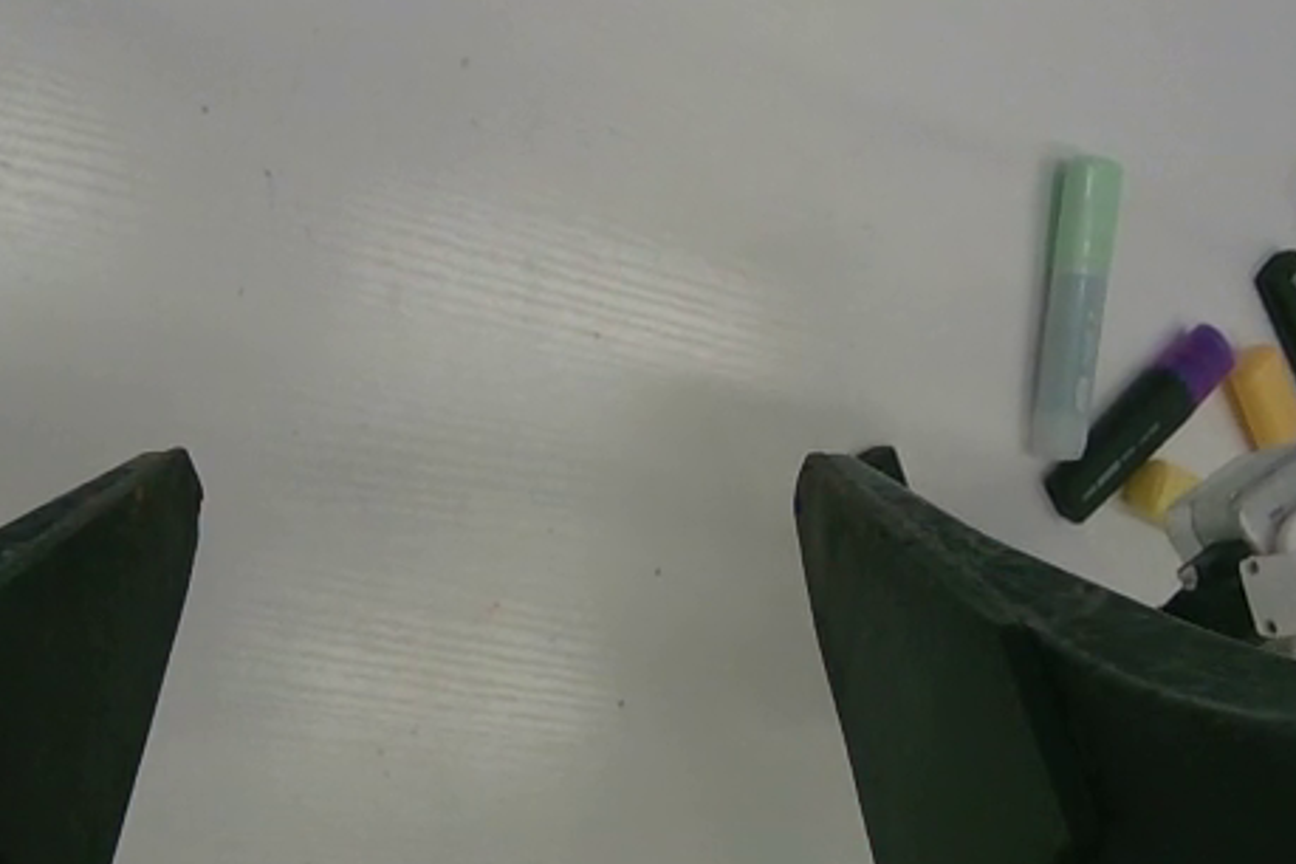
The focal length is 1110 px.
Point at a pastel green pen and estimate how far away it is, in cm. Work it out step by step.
Pixel: (1085, 179)
Edge pixels: (1058, 460), (1092, 157)
Size in the image = √((1092 − 1058)² + (460 − 157)²) = 305 px
Physical size ≈ 11.7 cm
Depth = focal length × physical size ÷ size in the image = 1110 × 11.7 ÷ 305 = 42.6 cm
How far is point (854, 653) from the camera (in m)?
0.125
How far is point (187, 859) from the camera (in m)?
0.308
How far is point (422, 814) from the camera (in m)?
0.337
